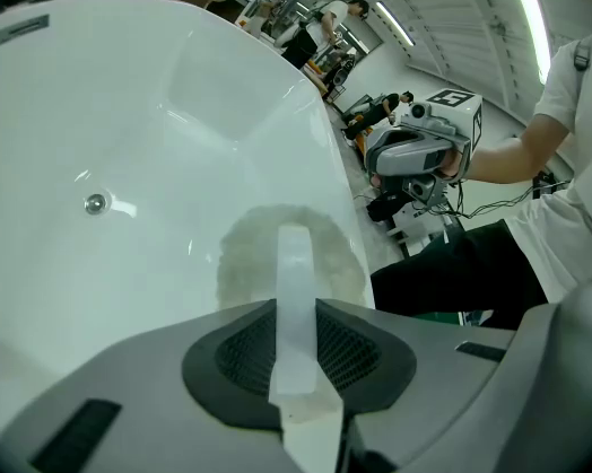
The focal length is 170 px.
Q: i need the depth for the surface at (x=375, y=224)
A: 81.2 in, roughly.
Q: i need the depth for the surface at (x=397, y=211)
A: 70.5 in, roughly.
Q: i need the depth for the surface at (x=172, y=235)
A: 17.0 in, roughly.
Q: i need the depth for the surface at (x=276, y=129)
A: 25.6 in, roughly.
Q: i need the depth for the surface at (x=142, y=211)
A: 15.3 in, roughly.
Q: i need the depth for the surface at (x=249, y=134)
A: 27.4 in, roughly.
